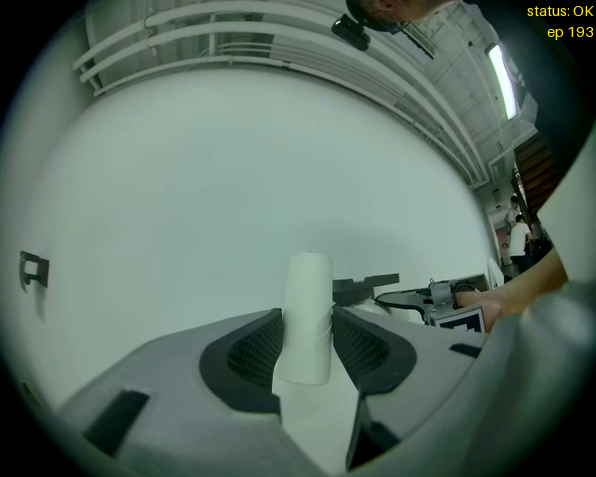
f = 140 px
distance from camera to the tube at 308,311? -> 4.3 in
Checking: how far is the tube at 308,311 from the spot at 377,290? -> 12.3 in
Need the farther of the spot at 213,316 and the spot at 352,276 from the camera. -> the spot at 352,276
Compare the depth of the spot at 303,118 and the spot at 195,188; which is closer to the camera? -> the spot at 195,188
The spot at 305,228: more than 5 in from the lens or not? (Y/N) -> Y
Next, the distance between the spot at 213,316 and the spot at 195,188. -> 11.4 in
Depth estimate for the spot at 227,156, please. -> 13.1 in
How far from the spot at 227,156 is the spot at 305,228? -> 11.7 in
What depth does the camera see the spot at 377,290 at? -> 13.2 in
